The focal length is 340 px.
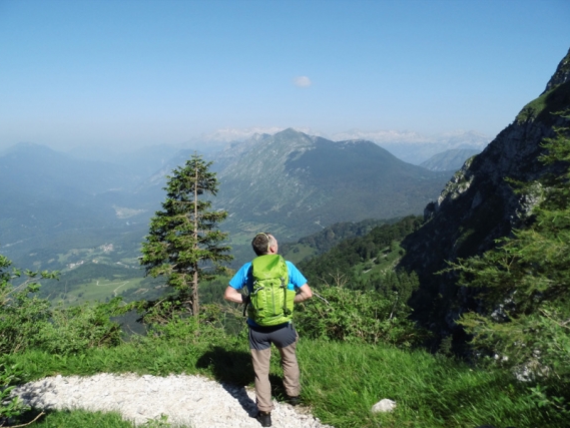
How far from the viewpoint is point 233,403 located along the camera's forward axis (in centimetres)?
528

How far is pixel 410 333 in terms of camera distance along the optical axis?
7.30 m

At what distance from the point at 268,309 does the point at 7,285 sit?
27.6 feet

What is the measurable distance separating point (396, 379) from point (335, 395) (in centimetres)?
92

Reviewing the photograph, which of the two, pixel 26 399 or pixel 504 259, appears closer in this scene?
pixel 26 399

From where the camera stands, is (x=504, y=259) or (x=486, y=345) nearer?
(x=486, y=345)

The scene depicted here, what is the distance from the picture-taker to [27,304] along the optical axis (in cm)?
1014

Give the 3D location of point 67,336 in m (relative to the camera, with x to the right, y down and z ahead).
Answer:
(-5.04, 2.83, 7.78)

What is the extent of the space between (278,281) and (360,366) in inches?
85.1

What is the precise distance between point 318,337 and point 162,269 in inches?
515

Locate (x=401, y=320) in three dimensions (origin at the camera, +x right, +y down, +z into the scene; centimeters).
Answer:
(248, 228, 743)

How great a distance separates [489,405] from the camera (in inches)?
143

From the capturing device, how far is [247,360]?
6.36 m

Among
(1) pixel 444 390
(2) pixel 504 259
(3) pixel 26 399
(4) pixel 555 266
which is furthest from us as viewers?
(2) pixel 504 259

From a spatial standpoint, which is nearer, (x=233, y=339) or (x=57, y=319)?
(x=233, y=339)

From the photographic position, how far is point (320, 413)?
455 centimetres

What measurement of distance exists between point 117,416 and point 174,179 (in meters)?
16.3

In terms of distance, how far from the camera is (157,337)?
8.72 m

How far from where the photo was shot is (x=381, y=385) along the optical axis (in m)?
4.73

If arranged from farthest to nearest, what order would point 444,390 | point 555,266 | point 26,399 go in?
point 555,266 > point 26,399 > point 444,390

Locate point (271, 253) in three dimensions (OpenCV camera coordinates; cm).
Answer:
(-19, 54, 474)

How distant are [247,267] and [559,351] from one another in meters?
3.43

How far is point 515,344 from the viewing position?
19.0 feet
